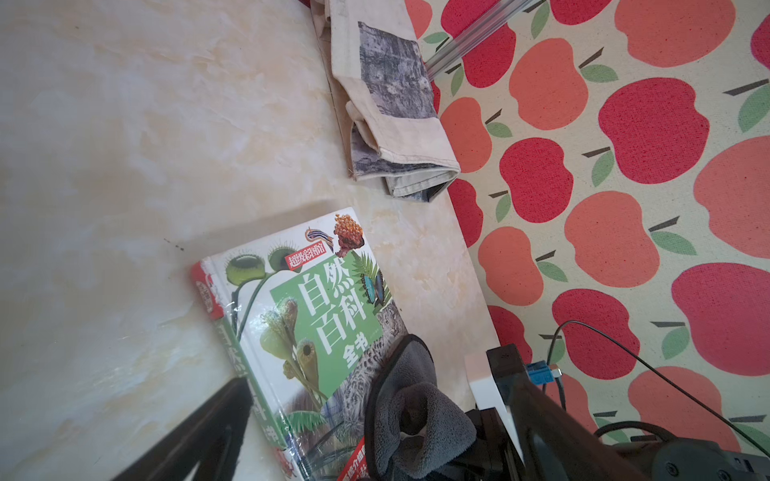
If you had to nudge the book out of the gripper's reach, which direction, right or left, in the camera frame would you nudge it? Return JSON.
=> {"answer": "left"}
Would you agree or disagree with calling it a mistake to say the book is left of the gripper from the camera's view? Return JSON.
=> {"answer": "disagree"}
